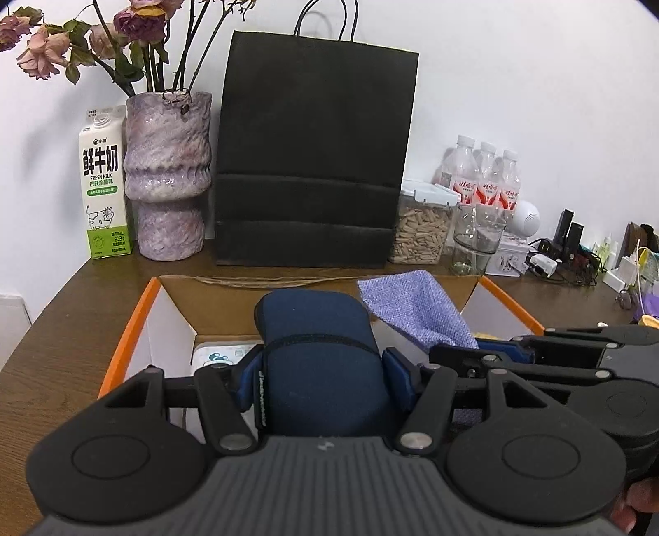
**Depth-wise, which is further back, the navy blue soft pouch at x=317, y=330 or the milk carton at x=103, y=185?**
The milk carton

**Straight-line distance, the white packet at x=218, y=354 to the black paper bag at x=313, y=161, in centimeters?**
Approximately 28.1cm

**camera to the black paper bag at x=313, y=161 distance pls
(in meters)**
Approximately 0.385m

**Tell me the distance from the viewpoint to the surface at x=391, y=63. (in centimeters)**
Approximately 32.9cm

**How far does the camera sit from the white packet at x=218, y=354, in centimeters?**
Approximately 20.4cm

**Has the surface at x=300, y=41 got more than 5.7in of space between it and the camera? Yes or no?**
Yes

